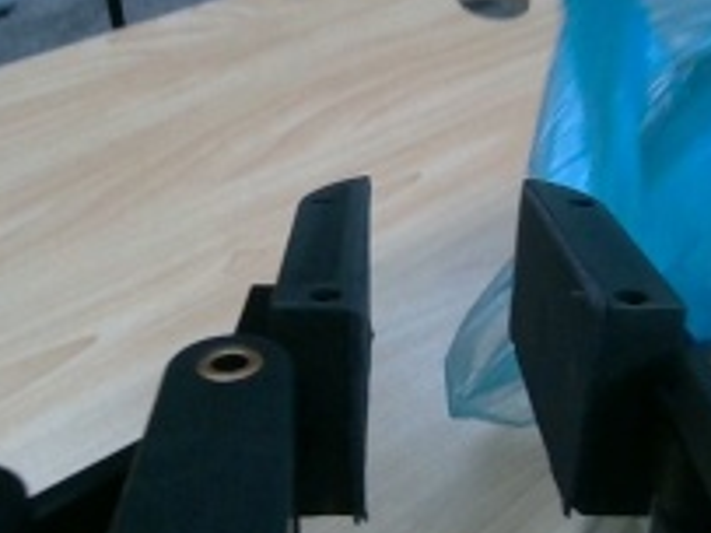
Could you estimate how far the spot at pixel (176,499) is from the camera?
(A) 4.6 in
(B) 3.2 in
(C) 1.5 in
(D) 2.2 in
(D) 2.2 in

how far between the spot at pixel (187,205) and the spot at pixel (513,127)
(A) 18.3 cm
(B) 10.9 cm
(A) 18.3 cm

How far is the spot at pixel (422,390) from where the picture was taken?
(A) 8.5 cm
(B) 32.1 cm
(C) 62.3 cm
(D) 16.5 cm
(B) 32.1 cm

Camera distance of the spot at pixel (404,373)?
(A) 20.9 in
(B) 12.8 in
(B) 12.8 in

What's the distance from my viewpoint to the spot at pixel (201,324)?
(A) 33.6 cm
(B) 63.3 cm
(A) 33.6 cm

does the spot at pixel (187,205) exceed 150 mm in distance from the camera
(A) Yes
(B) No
(A) Yes

